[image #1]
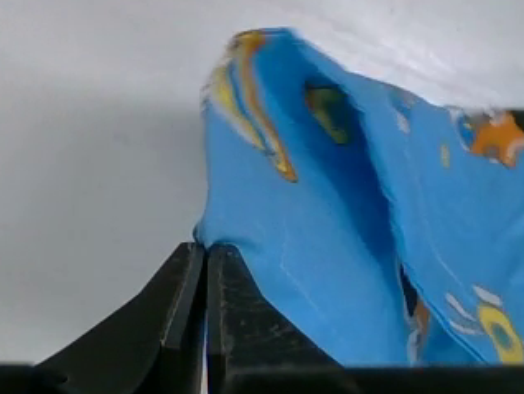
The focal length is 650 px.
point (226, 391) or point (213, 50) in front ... point (226, 391)
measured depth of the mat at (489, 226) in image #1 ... 34 cm
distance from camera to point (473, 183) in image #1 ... 35 cm
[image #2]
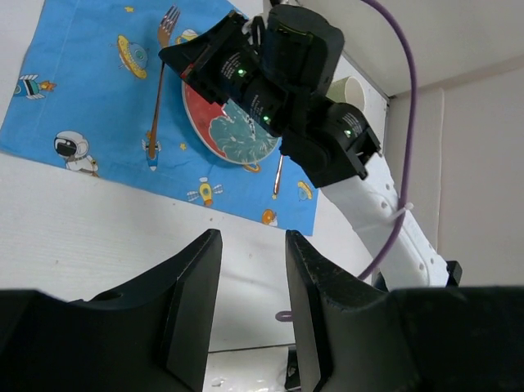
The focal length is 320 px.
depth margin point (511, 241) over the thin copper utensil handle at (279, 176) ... 12 cm
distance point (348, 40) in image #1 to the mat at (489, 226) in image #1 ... 13 cm
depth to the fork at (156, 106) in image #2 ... 45 cm
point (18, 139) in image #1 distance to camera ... 33 cm
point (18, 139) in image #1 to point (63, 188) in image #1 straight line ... 3 cm
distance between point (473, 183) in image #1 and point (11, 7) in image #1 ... 26 cm
